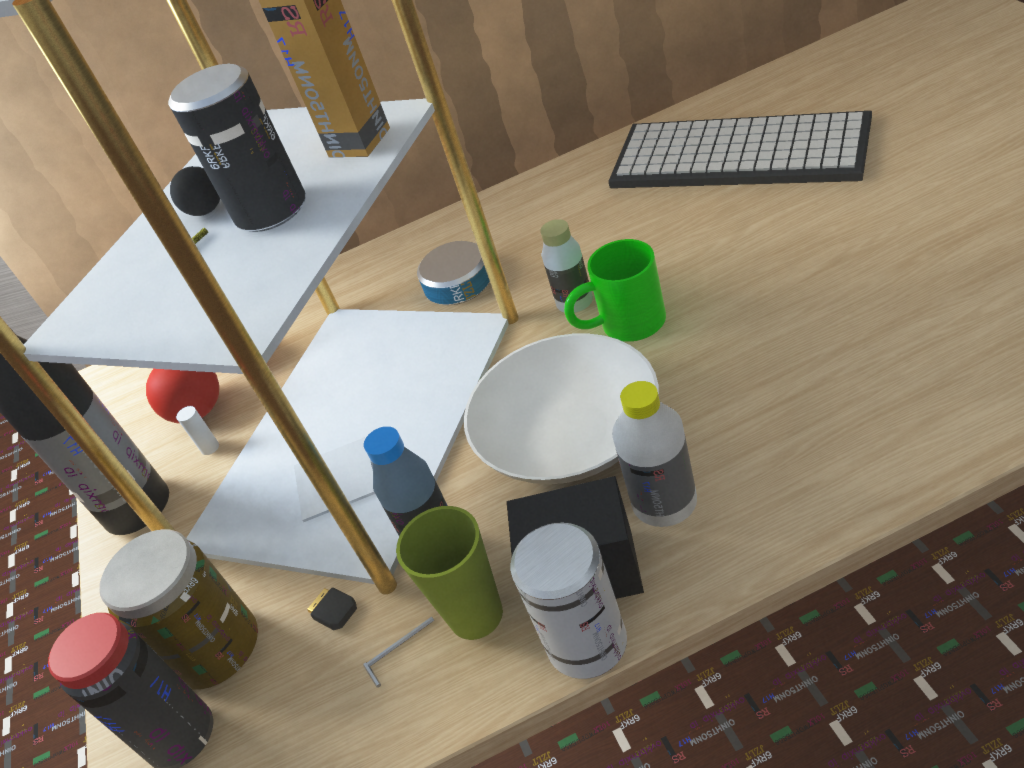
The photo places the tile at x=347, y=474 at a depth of 97.2 centimeters.
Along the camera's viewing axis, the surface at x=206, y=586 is 79.7 centimeters out.
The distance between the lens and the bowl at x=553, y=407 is 97.6 centimeters.
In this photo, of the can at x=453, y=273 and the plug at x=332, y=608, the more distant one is the can.
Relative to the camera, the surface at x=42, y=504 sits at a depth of 234.6 centimeters.
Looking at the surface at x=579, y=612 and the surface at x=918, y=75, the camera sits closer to the surface at x=579, y=612.
